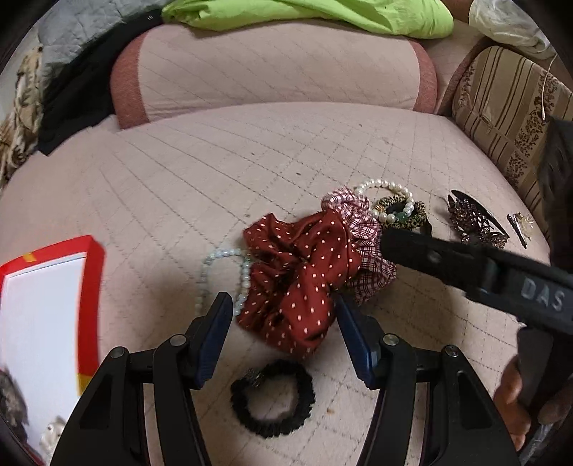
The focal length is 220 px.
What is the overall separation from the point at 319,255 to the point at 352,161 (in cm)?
17.7

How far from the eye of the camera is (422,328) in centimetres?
14.6

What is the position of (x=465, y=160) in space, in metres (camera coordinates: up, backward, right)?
(0.152, -0.293, 0.343)

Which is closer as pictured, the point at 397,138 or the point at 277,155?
the point at 277,155

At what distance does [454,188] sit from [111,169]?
0.50 metres

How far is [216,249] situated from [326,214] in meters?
0.10

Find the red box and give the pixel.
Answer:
(91, 287)

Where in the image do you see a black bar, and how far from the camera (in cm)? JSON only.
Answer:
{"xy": [466, 265], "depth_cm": 6.6}

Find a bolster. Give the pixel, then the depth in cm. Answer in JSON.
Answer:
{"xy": [287, 72], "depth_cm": 32.9}

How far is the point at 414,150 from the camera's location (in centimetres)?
28.0

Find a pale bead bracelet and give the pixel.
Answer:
(204, 272)

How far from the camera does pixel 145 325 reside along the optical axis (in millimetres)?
136

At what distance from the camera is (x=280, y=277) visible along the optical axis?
13.8cm

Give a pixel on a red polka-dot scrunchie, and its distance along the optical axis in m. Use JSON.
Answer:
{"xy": [297, 272], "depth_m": 0.119}

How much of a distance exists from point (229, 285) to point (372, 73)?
487 millimetres

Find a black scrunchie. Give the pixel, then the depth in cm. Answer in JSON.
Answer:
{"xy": [272, 428], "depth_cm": 10.3}

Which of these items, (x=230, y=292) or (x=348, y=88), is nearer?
(x=230, y=292)

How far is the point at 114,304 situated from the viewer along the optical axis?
140 mm

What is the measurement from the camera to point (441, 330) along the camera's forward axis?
0.470 ft

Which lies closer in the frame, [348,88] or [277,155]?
[277,155]

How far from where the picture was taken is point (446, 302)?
6.22 inches

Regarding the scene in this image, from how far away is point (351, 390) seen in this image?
0.12 metres

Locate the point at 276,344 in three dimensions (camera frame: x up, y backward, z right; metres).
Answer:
(-0.055, -0.107, -0.004)
